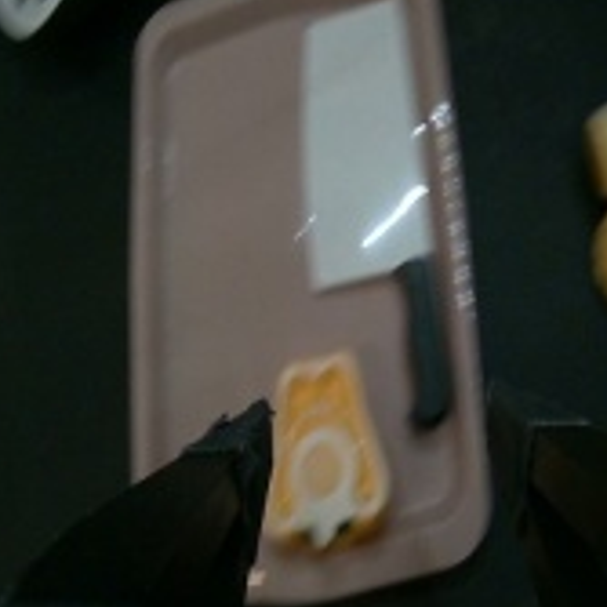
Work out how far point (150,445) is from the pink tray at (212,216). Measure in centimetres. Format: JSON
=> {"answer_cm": 8.9}
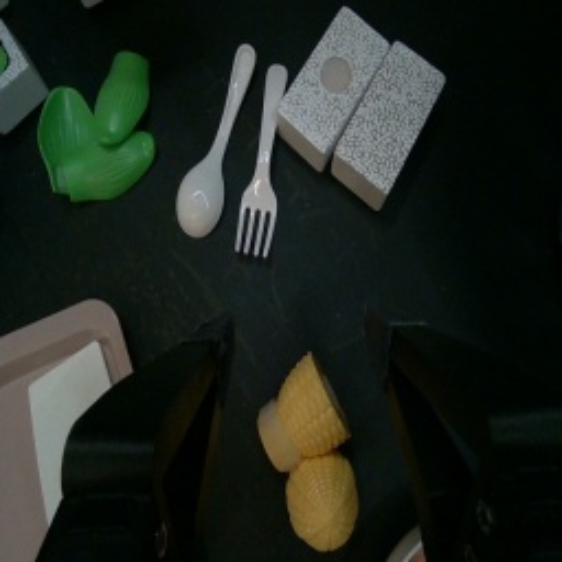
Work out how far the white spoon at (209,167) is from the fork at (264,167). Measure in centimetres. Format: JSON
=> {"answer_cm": 3.5}
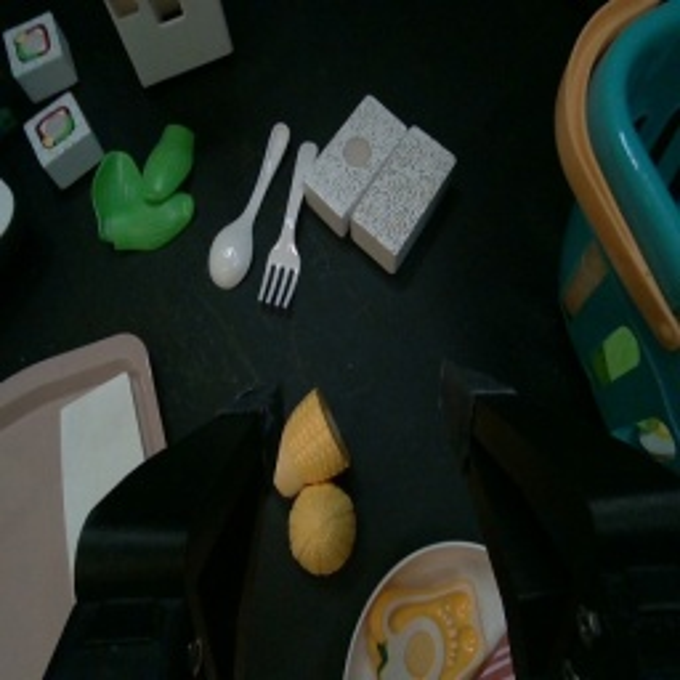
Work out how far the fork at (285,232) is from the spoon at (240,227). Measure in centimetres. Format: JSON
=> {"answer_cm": 3.2}
